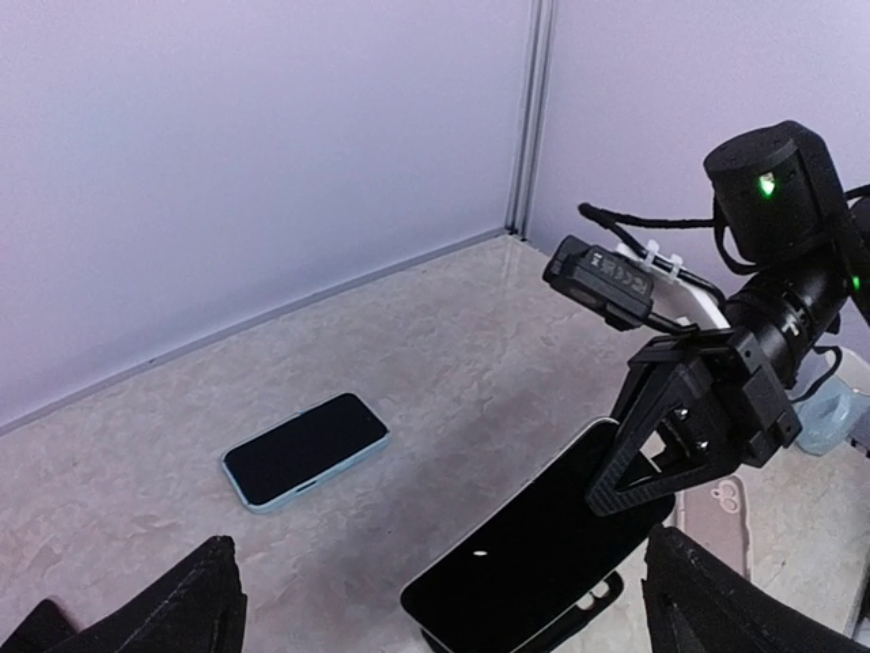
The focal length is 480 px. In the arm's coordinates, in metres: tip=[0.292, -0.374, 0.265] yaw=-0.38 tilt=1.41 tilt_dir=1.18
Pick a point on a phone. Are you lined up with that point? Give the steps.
Phone: pixel (288, 459)
Where the gripper would land if lowered straight down: below the image
Offset right in the image ≈ -0.114 m
Offset up in the image ≈ 0.214 m
Image right, in the arm's axes = (cos(yaw), sin(yaw)) = (cos(-0.38), sin(-0.38)) = (0.929, -0.371)
Image up, in the arm's axes = (-sin(yaw), cos(yaw)) = (0.371, 0.929)
Move = offset right × image right + offset up × image up = -0.114 × (0.929, -0.371) + 0.214 × (0.371, 0.929) = (-0.027, 0.241) m
Target = tip + move = (0.292, -0.374) + (-0.027, 0.241) = (0.265, -0.133) m
Distance to move = √((-0.027)² + 0.241²) = 0.243 m
Lined up (within 0.02 m)? 0.243 ≥ 0.02, so no
